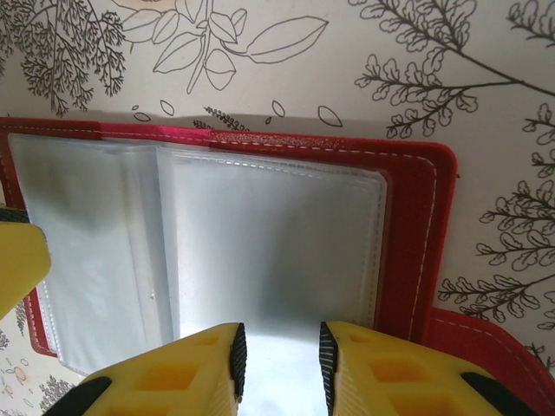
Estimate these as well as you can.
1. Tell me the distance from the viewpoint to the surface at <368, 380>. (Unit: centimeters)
6.0cm
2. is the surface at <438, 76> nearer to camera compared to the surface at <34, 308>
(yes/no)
yes
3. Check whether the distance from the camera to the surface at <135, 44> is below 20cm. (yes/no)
yes
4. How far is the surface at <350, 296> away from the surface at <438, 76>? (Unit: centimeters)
5.5cm
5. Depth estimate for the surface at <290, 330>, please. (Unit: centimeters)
9.6cm
